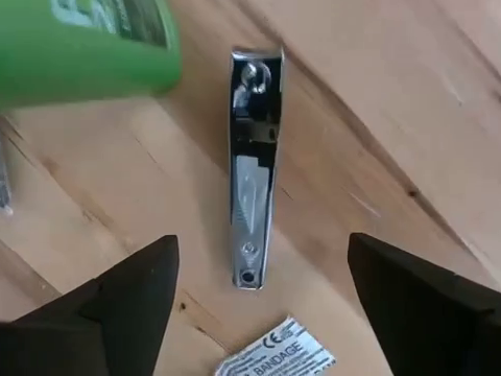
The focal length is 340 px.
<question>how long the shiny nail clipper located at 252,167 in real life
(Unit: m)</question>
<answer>0.081</answer>
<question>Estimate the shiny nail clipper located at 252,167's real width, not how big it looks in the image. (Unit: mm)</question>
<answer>14</answer>
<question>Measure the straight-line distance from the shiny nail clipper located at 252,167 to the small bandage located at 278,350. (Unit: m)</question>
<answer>0.079</answer>
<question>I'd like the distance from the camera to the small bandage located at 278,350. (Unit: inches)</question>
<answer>5.4</answer>
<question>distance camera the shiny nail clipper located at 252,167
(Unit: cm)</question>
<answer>10.5</answer>
